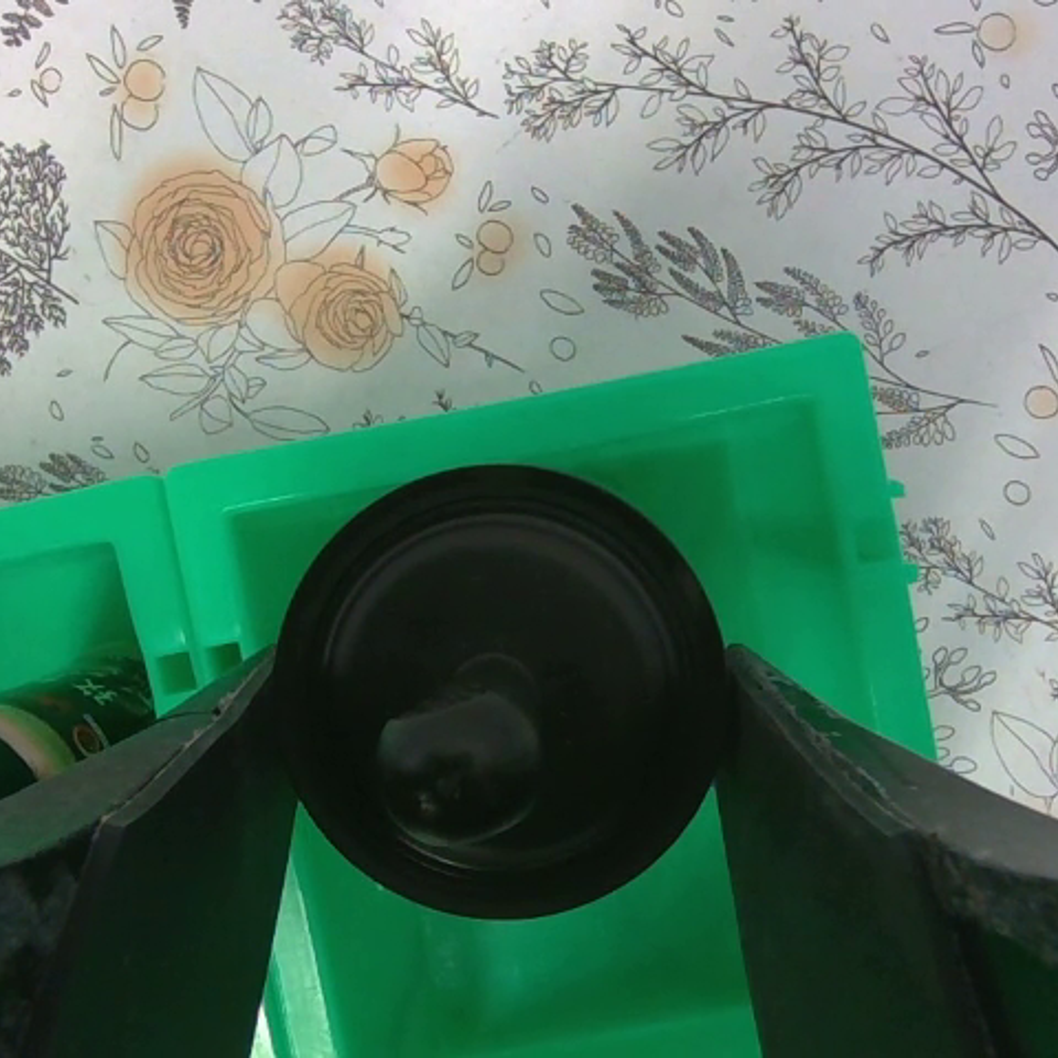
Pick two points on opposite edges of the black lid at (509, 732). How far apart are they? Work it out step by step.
Real span ≈ 6.1 cm
Endpoints: (468, 468), (538, 914)
Span in pixels = √((538 − 468)² + (914 − 468)²) = 451 px
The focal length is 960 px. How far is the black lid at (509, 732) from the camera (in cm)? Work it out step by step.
Depth = focal length × real span / span in pixels = 960 × 6.1 / 451 = 13.0 cm
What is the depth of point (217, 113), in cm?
23.8
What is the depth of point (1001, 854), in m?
0.064
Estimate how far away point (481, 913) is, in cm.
12.9
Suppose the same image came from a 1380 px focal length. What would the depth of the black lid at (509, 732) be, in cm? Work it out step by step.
Depth = focal length × real span / span in pixels = 1380 × 6.1 / 451 = 18.7 cm
